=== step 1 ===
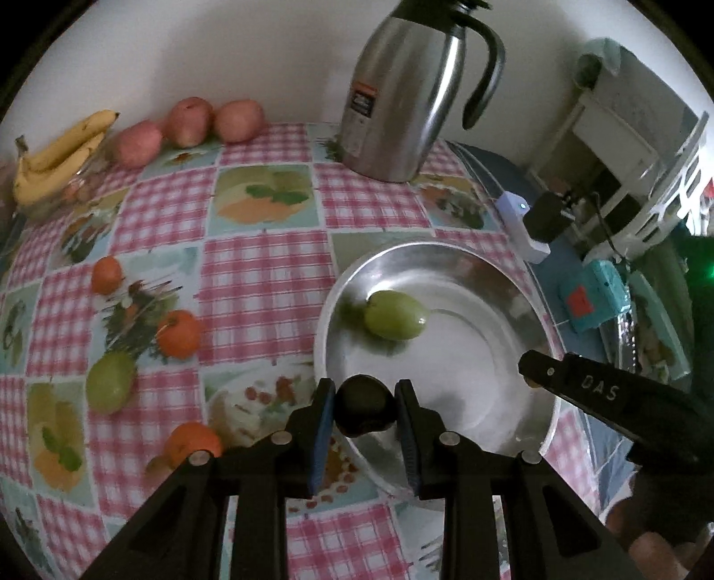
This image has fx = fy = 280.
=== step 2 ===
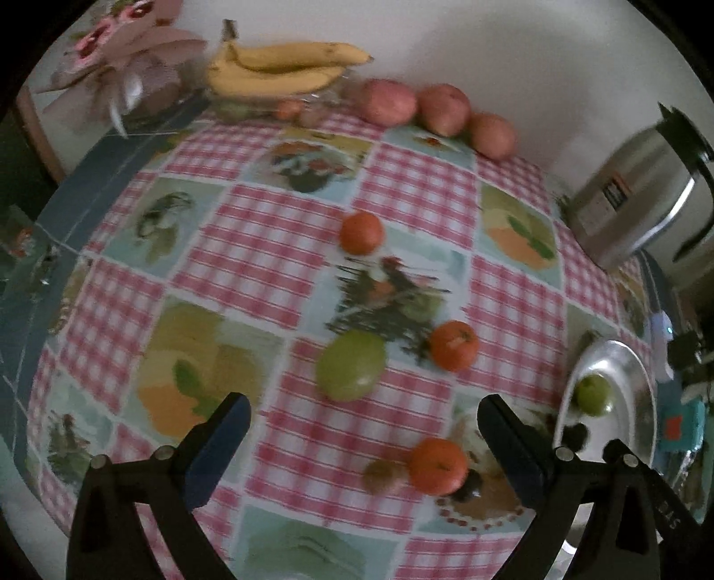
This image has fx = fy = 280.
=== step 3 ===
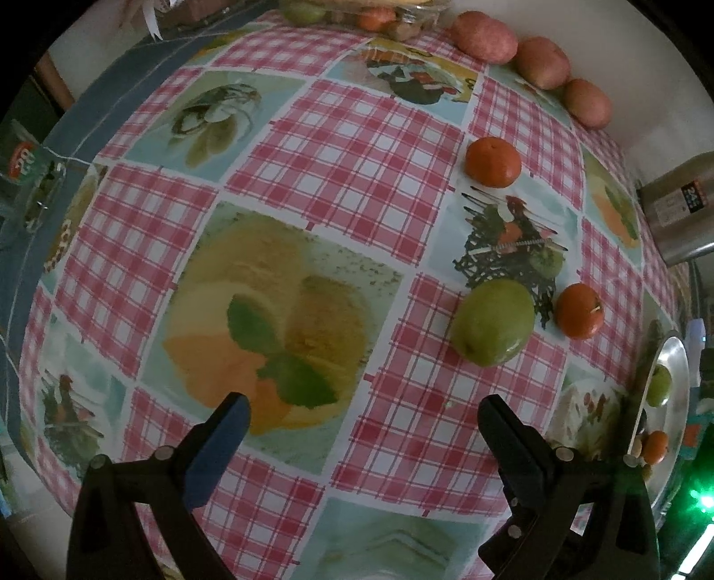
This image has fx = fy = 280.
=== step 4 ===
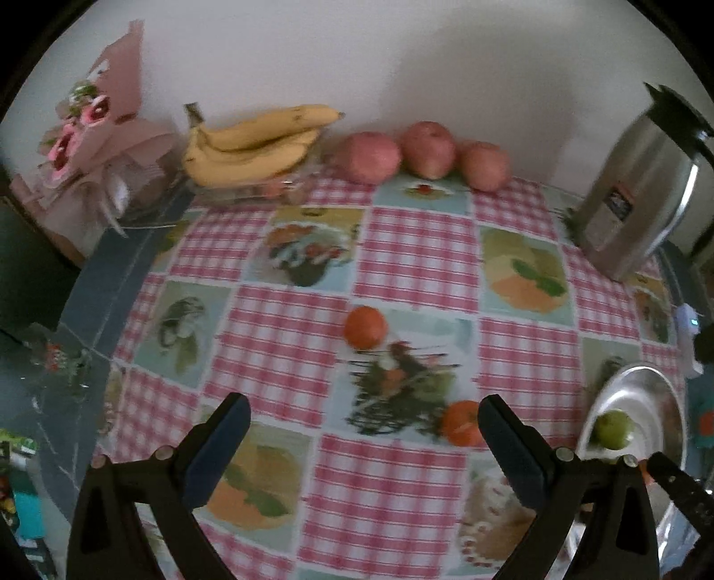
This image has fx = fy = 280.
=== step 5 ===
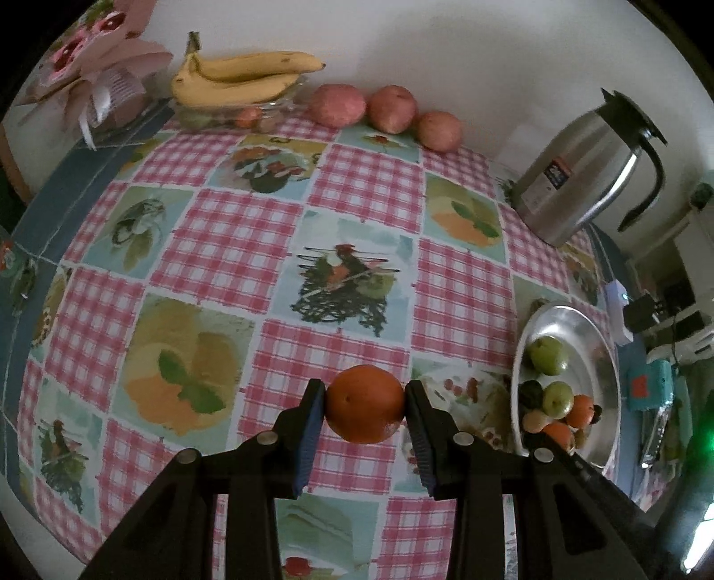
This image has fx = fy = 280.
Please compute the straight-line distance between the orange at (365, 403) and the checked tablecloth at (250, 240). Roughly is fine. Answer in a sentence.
The orange at (365, 403) and the checked tablecloth at (250, 240) are 0.20 m apart.
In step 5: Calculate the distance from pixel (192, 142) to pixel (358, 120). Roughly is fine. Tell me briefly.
Going straight from pixel (192, 142) to pixel (358, 120) covers 0.23 m.
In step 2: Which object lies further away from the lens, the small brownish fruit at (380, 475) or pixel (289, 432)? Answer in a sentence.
As for the small brownish fruit at (380, 475) and pixel (289, 432), the farther away is pixel (289, 432).
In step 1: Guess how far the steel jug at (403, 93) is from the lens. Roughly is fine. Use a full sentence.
The camera's distance to the steel jug at (403, 93) comes out to 0.22 m.
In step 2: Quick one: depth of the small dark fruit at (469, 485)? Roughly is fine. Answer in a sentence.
The distance between the lens and the small dark fruit at (469, 485) is 0.15 m.
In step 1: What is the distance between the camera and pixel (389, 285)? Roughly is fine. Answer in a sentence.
The estimated depth of pixel (389, 285) from the camera is 0.24 m.
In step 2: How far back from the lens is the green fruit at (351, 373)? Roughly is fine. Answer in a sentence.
From the look of it, the green fruit at (351, 373) is 0.16 m from the camera.
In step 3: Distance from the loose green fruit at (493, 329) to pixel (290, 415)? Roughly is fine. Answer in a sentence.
The direct distance between pixel (290, 415) and the loose green fruit at (493, 329) works out to 0.10 m.
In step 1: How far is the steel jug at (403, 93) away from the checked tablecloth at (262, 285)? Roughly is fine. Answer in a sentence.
The steel jug at (403, 93) and the checked tablecloth at (262, 285) sit about 0.24 m from each other.
